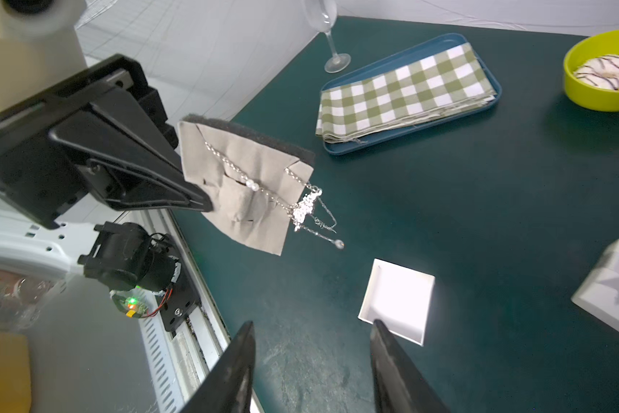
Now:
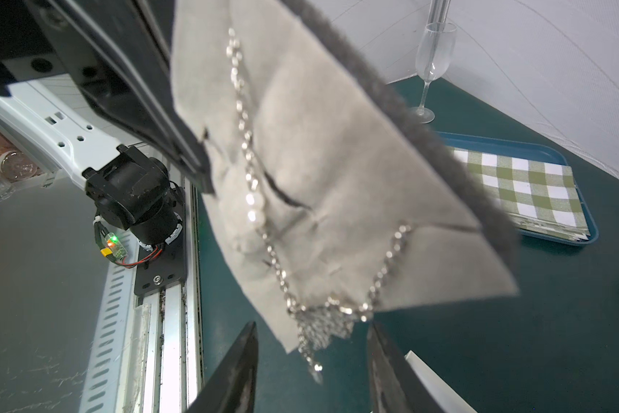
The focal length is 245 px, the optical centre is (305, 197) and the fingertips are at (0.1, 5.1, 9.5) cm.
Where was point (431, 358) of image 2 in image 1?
[393, 252]
